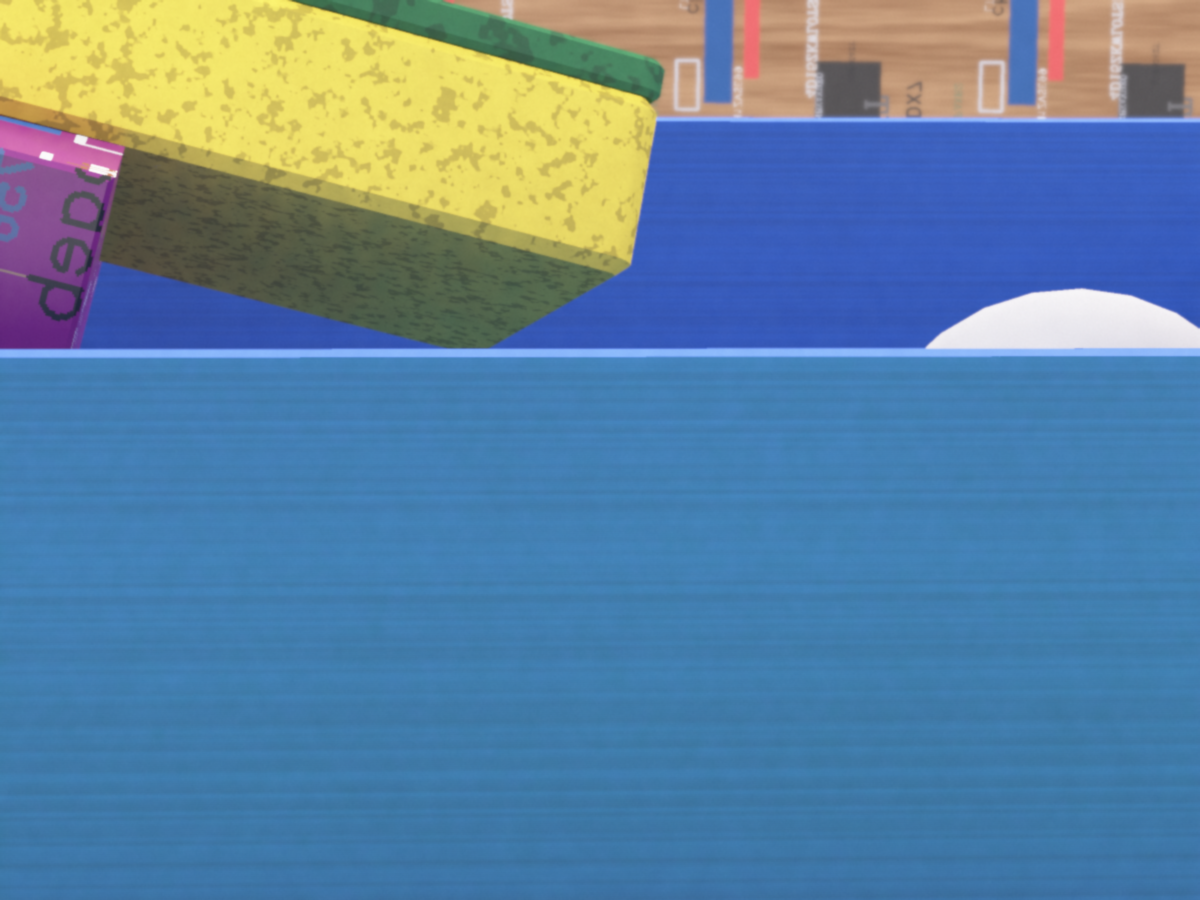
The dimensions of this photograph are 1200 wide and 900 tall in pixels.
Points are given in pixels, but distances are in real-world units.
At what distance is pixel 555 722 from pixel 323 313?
16.5 cm

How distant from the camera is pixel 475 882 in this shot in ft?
1.95

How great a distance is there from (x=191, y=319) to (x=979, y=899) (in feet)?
1.03

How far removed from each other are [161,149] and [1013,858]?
0.17m

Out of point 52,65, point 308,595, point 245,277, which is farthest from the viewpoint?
point 245,277

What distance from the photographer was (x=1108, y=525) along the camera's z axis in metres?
0.59

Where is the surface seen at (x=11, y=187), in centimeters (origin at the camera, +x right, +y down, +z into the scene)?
(-7.9, -3.5, 62.4)

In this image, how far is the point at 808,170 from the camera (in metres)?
0.88

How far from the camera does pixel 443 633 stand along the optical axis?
0.59 m

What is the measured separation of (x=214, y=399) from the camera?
22.84 inches

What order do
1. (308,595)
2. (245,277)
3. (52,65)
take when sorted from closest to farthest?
1. (308,595)
2. (52,65)
3. (245,277)

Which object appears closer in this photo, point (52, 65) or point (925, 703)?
point (925, 703)

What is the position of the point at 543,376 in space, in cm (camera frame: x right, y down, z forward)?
(-0.7, -0.9, 58.2)

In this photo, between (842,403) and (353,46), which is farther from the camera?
(353,46)

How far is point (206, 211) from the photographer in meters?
0.69

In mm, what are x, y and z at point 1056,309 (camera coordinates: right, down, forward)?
(67, -21, 677)

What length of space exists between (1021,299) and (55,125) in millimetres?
144

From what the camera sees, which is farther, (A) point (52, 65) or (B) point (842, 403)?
(A) point (52, 65)

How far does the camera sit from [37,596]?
58.3 cm

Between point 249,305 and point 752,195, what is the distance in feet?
0.32

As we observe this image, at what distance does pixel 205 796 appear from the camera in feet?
1.93

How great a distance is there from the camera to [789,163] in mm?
876

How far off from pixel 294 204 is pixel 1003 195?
0.24m
